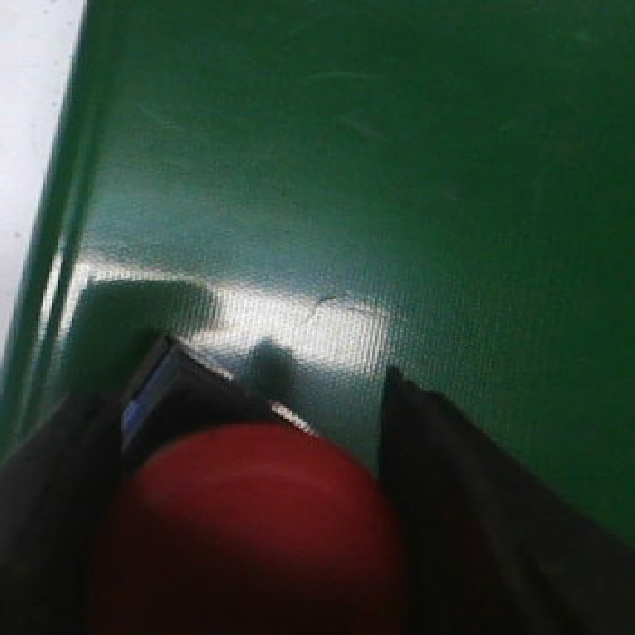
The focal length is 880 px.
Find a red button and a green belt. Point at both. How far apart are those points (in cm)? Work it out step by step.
Red button: at (251, 579), depth: about 10.1 cm
Green belt: at (482, 181), depth: about 18.7 cm
Offset across the image: about 7.1 cm
Depth offset = 18.7 - 10.1 = 8.6 cm
Total distance = sqrt(offset across the image^2 + depth offset^2) = sqrt(7.1^2 + 8.6^2) = 11.2 cm
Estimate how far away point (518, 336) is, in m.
0.185
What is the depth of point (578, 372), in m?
0.186
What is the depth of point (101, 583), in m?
0.104
